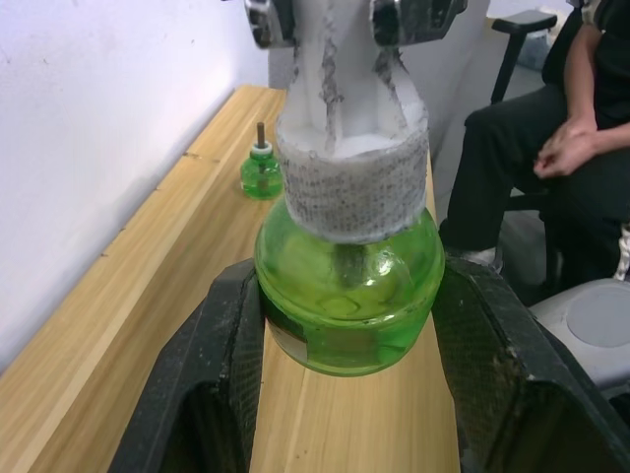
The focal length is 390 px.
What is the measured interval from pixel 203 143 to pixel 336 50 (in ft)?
1.457

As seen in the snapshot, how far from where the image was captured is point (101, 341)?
26.4cm

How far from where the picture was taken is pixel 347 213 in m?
0.062

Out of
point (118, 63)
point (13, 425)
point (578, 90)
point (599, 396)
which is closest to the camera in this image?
point (599, 396)

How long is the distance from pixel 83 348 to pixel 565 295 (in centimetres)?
40.3

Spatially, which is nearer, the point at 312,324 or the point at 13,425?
the point at 312,324

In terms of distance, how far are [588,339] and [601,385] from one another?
0.120 ft

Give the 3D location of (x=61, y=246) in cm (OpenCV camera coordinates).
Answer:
(-19.6, 1.0, 29.5)

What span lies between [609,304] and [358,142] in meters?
0.361

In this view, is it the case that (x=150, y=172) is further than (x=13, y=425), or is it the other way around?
(x=150, y=172)

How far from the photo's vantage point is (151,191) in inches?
16.06

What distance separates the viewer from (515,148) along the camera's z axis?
88.4 cm

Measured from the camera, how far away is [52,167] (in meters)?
0.275

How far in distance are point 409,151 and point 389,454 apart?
0.215 m

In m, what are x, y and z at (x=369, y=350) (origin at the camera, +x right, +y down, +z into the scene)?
(0.011, 0.024, 0.080)

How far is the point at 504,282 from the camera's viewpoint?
0.074 m

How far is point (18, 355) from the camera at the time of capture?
26.8 centimetres

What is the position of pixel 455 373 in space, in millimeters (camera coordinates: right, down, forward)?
(29, 29, 80)

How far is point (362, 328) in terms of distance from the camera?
7.4cm

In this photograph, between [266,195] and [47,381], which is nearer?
[47,381]

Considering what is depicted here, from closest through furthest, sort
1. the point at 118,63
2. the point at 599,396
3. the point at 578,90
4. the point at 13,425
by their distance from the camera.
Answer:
the point at 599,396, the point at 13,425, the point at 118,63, the point at 578,90

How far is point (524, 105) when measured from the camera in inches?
35.07

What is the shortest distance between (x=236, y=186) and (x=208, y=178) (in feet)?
0.115
